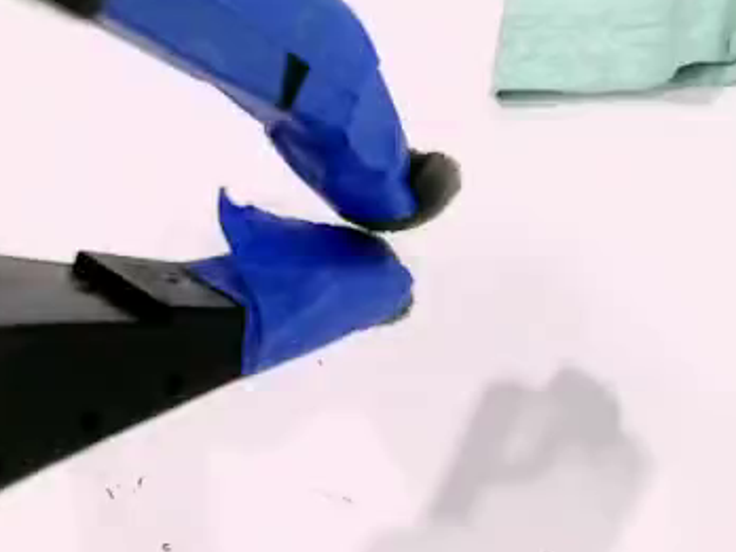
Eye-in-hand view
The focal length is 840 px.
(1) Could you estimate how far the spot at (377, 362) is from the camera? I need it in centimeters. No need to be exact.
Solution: about 19 centimeters
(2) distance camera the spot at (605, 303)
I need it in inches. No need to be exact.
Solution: about 6 inches
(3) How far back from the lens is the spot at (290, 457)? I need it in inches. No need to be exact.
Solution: about 8 inches
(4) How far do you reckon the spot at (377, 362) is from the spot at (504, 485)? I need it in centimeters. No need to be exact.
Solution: about 4 centimeters
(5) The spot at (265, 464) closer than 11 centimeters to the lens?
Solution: nope
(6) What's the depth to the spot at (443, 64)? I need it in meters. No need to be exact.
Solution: about 0.19 meters
